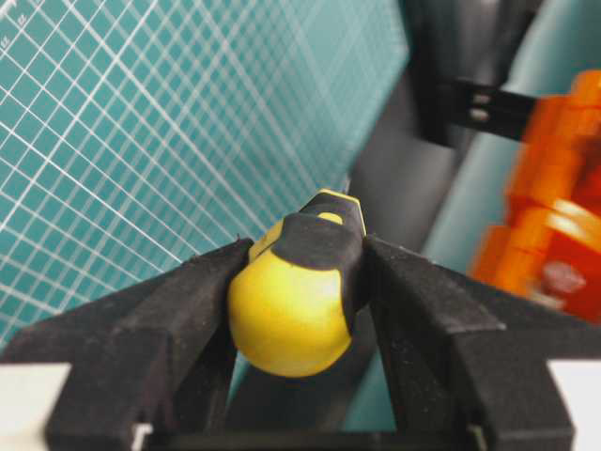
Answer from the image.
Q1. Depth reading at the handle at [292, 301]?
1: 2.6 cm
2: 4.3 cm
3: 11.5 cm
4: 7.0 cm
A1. 3

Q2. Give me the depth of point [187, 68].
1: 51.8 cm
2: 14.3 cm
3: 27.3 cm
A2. 3

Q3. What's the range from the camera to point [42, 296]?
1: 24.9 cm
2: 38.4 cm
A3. 1

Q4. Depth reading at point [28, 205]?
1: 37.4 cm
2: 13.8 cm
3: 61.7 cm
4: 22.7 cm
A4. 4

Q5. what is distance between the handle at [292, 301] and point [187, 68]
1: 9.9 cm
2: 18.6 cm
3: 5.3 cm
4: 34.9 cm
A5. 2

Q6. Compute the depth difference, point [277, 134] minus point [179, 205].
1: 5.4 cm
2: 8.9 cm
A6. 1

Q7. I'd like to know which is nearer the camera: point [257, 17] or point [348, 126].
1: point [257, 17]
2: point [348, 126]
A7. 1

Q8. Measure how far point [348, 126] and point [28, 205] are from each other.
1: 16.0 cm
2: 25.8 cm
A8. 2

